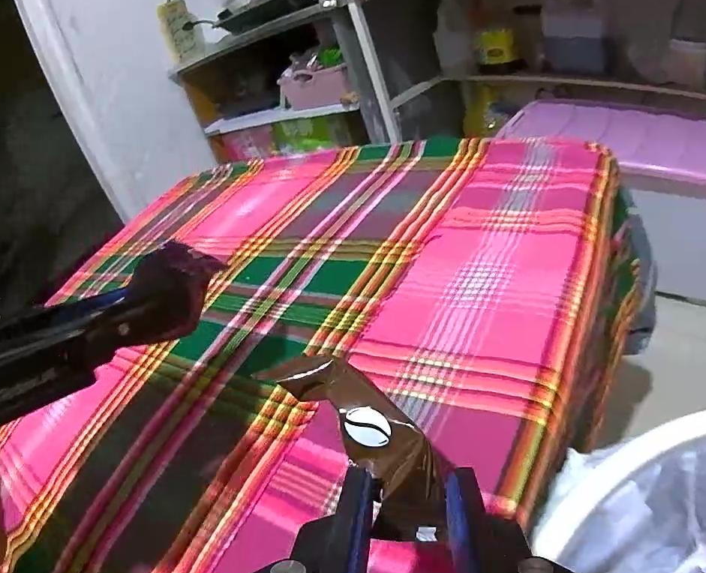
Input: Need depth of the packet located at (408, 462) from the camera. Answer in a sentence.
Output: The camera is 11.4 centimeters from the packet located at (408, 462).
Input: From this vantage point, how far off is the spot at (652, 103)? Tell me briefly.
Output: 88.7 centimeters.
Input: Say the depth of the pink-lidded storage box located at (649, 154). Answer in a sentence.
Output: I'd estimate 70.4 centimeters.
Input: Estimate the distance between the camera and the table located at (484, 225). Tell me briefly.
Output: Close to 30.1 centimeters.
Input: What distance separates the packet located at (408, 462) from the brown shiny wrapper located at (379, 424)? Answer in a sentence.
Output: That's roughly 1.6 centimeters.
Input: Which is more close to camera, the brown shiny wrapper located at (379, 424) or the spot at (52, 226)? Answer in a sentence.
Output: The brown shiny wrapper located at (379, 424) is closer.
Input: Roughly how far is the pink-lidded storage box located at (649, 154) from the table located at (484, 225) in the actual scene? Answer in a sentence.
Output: The distance is about 64.1 centimeters.
